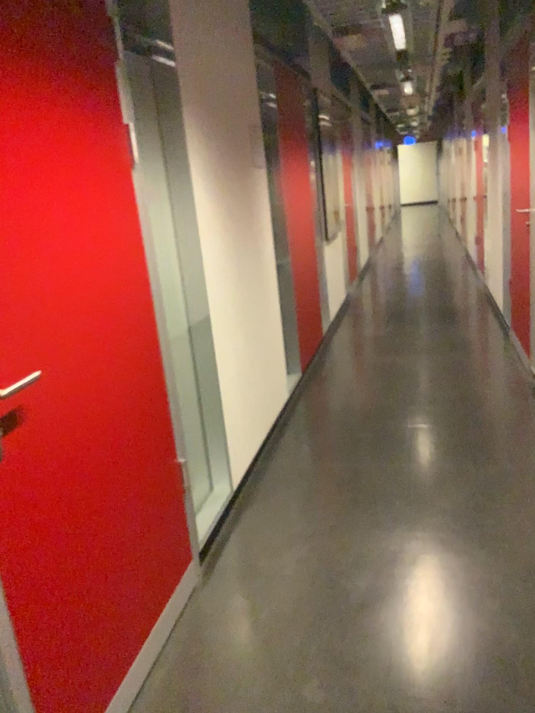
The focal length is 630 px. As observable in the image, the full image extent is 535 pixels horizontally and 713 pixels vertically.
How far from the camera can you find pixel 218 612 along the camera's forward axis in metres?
2.16

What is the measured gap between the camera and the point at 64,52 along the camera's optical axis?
1599mm

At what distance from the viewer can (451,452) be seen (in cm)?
313

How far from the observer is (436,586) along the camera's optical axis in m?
2.17

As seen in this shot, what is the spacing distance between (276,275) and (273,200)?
0.49m

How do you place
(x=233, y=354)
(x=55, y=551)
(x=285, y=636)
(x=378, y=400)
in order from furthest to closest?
(x=378, y=400)
(x=233, y=354)
(x=285, y=636)
(x=55, y=551)

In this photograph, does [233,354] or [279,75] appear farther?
[279,75]

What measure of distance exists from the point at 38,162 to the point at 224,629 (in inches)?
60.6

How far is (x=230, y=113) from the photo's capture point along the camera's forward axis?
9.90ft

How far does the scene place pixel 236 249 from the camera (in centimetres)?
306

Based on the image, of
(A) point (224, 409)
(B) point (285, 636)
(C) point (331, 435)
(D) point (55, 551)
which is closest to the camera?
(D) point (55, 551)

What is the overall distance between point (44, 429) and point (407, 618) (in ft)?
4.32

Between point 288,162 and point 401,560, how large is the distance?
2.91 m

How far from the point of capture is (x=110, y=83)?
6.08ft

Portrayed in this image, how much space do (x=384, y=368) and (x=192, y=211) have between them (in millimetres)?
2389

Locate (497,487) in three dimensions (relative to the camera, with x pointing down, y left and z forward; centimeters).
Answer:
(57, -101, 275)

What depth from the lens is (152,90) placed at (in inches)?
90.8

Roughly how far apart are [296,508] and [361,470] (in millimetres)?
441

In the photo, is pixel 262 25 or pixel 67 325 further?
pixel 262 25

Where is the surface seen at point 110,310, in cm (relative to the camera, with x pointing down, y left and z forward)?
(-13, 45, 180)

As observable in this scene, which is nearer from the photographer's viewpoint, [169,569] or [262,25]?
[169,569]

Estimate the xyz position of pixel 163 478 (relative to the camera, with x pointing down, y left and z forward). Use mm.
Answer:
(413, 350, 2112)

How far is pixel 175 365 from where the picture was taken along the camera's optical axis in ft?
8.38
